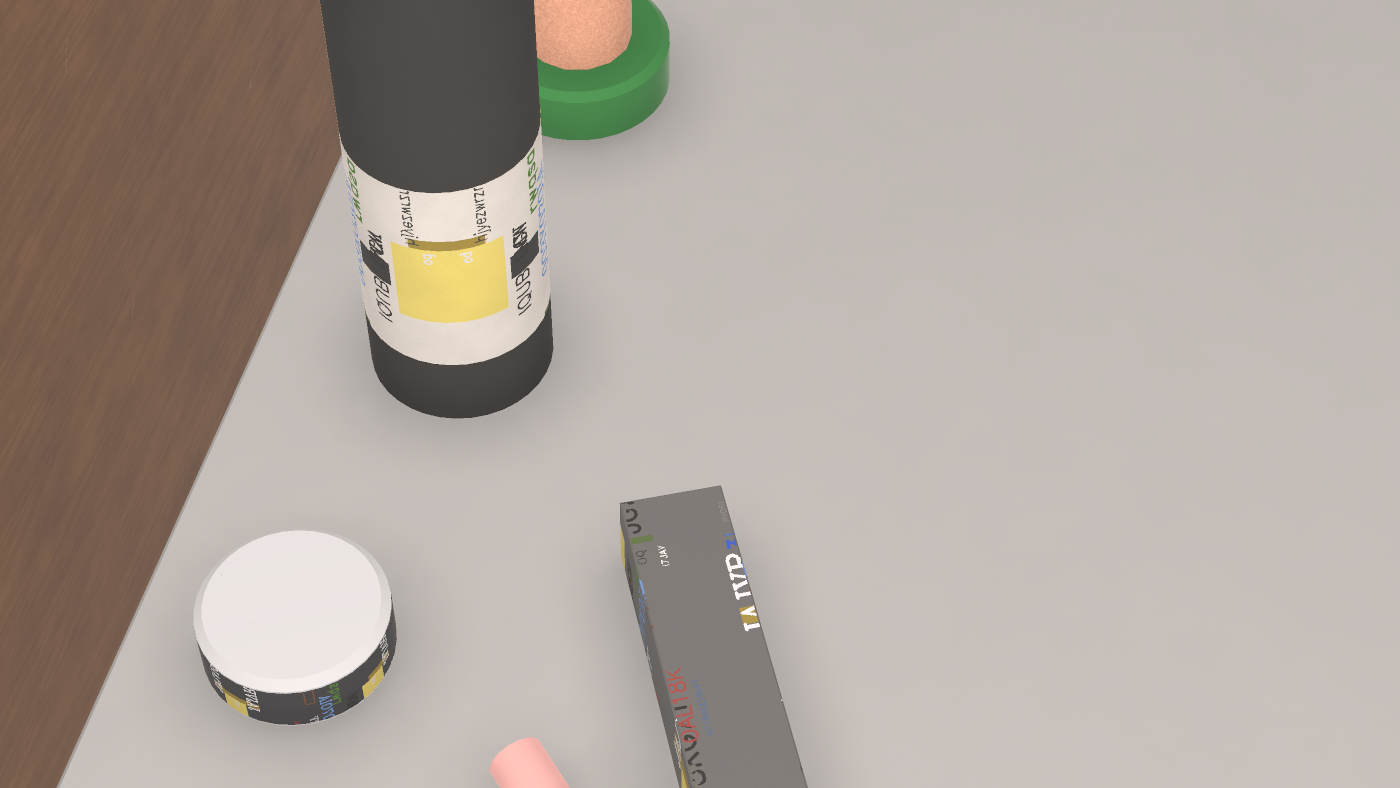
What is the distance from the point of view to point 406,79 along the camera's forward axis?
39.54 inches

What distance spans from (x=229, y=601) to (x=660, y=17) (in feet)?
1.353

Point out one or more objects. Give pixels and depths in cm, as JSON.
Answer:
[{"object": "can", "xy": [295, 626], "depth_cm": 106.0}]

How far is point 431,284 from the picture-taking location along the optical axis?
1102 mm

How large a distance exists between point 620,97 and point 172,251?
64.9cm

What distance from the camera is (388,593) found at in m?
1.075

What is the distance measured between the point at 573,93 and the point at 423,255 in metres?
0.209

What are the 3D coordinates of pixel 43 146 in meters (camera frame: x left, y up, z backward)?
(0.412, 0.155, -1.559)

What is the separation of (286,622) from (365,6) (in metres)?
0.265

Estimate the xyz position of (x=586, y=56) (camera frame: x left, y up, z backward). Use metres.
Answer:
(0.058, 0.172, -1.268)

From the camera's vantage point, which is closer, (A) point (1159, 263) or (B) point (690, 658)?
(B) point (690, 658)

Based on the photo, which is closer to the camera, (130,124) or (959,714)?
(959,714)

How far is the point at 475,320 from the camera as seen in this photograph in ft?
3.686

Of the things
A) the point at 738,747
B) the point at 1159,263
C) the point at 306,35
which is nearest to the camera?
the point at 738,747

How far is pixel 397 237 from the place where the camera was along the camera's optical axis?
1.083m

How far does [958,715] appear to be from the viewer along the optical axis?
3.532 ft

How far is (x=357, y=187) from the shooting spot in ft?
3.537

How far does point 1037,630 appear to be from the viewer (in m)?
1.105
